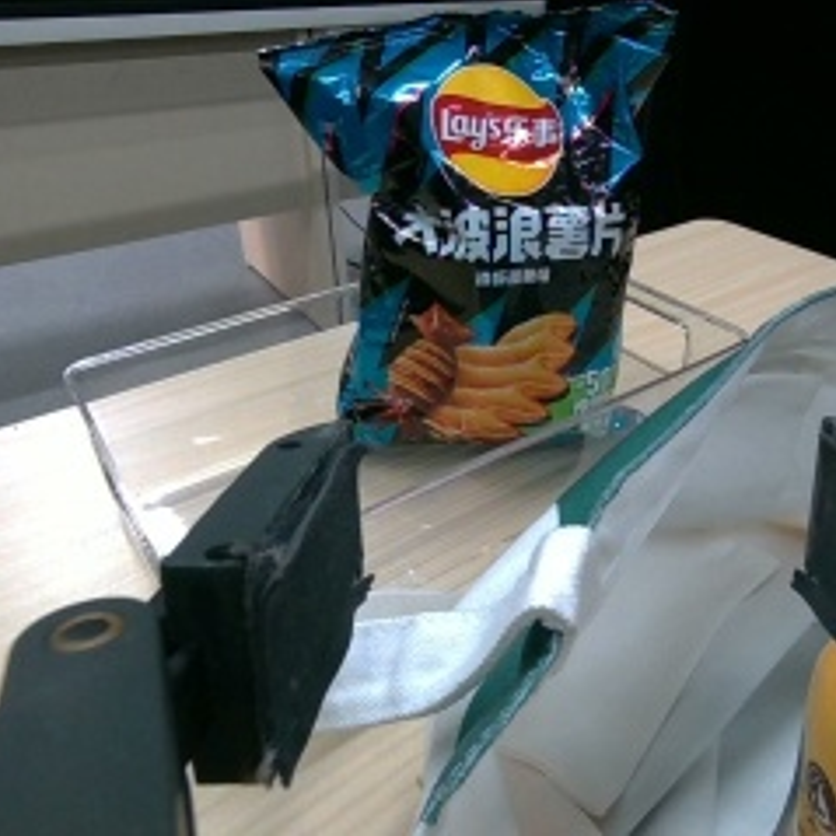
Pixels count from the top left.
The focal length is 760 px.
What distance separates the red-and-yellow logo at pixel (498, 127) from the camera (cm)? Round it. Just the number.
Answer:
31
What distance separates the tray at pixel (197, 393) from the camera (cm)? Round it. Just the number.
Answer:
43
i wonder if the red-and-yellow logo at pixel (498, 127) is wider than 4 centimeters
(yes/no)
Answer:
yes
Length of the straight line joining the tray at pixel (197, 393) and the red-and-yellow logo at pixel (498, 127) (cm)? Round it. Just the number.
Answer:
24
